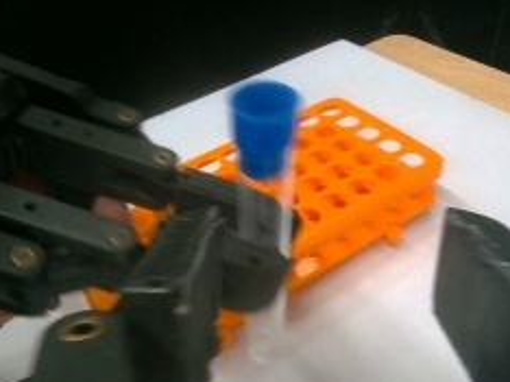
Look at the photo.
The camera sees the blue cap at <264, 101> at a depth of 10.7 cm.
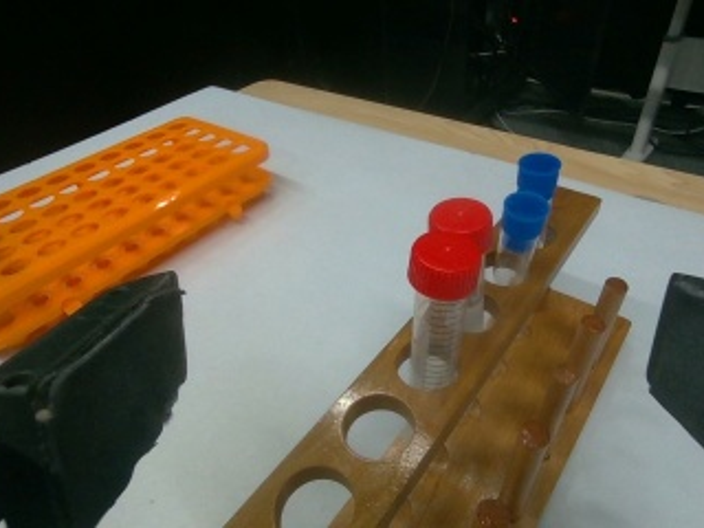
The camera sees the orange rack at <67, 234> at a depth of 31.3 cm.
